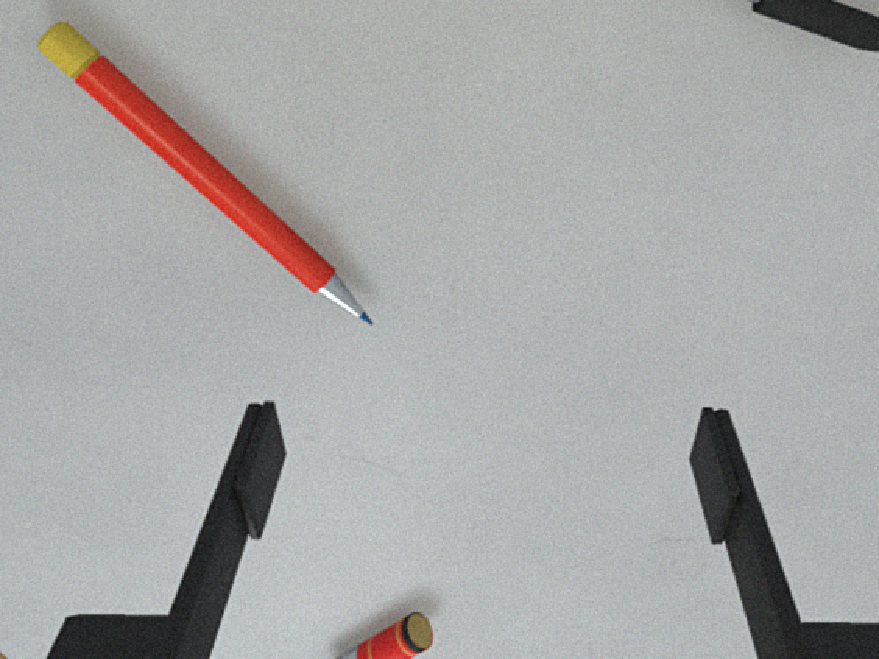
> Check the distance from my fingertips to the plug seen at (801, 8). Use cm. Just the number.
10.9
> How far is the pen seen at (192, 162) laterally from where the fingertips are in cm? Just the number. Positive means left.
7.1
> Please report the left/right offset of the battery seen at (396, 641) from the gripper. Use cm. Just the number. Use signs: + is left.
3.7
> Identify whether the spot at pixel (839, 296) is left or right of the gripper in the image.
right
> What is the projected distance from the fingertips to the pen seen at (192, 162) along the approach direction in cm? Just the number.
6.5
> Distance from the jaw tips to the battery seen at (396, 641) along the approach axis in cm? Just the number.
5.2
